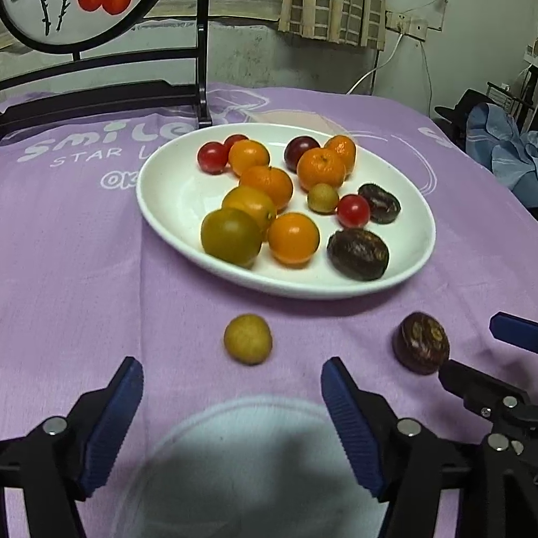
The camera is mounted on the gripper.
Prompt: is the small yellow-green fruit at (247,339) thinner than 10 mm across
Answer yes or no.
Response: no

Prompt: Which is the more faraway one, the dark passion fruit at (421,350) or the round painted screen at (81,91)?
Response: round painted screen

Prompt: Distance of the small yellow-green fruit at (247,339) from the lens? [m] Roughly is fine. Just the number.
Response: 0.17

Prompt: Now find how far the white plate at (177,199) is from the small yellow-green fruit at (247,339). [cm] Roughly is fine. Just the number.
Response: 15

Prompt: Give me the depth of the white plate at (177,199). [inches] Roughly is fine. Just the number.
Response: 11

